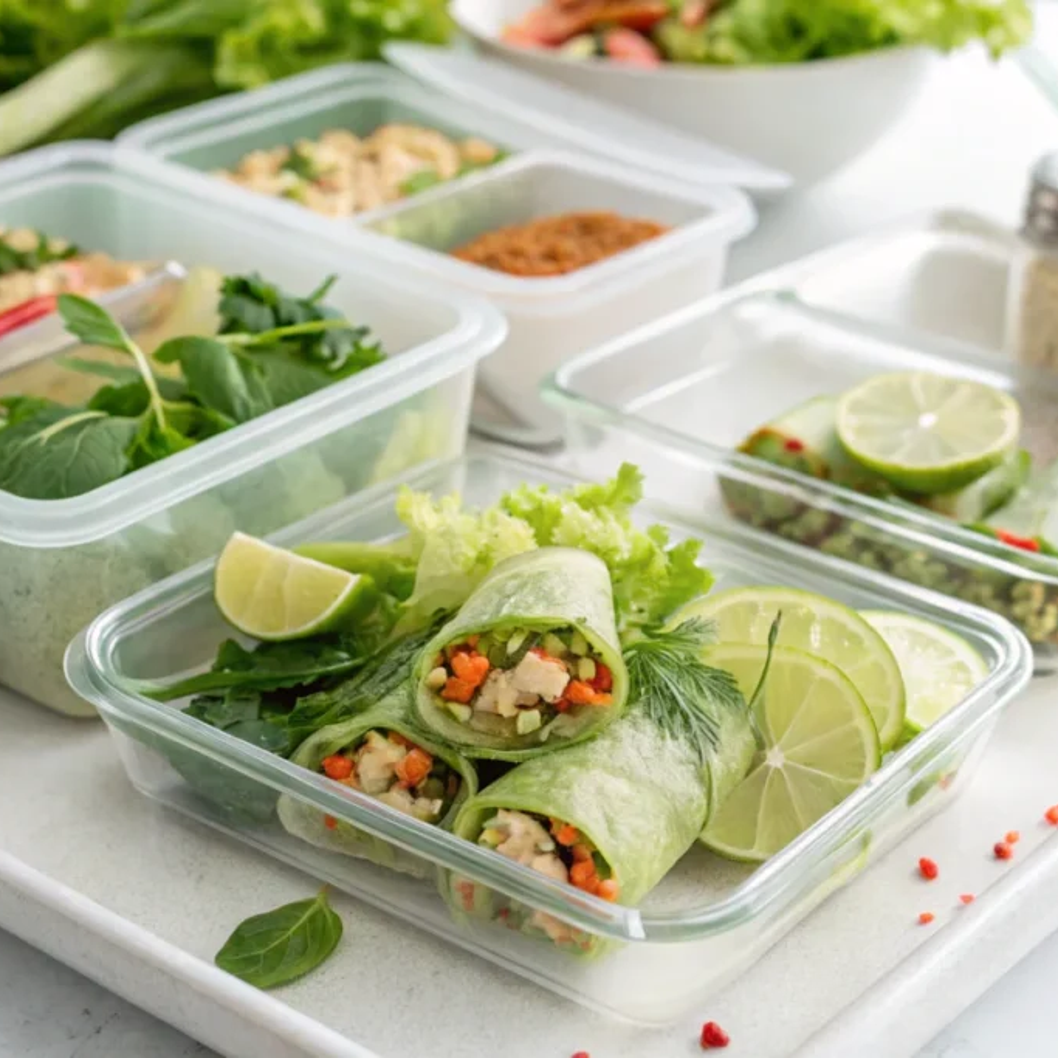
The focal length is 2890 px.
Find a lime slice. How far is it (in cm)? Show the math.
Position in the image: (815, 640)
Endpoints: (717, 592), (902, 685)
Apparent size = √((902 − 717)² + (685 − 592)²) = 207 px
Real size ≈ 5.0 cm
Depth = focal length × real size ÷ apparent size = 2890 × 5.0 ÷ 207 = 69.8 cm
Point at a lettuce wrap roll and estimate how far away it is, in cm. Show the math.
Position in the image: (617, 793)
Endpoints: (471, 917), (735, 682)
Apparent size = √((735 − 471)² + (917 − 682)²) = 353 px
Real size ≈ 7.8 cm
Depth = focal length × real size ÷ apparent size = 2890 × 7.8 ÷ 353 = 63.9 cm
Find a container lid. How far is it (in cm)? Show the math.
Position in the image: (581, 118)
Endpoints: (384, 48), (789, 188)
Apparent size = √((789 − 384)² + (188 − 48)²) = 429 px
Real size ≈ 14.4 cm
Depth = focal length × real size ÷ apparent size = 2890 × 14.4 ÷ 429 = 97.0 cm
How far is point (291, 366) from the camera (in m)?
0.774
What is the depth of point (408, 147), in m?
0.974
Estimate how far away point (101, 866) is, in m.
0.686
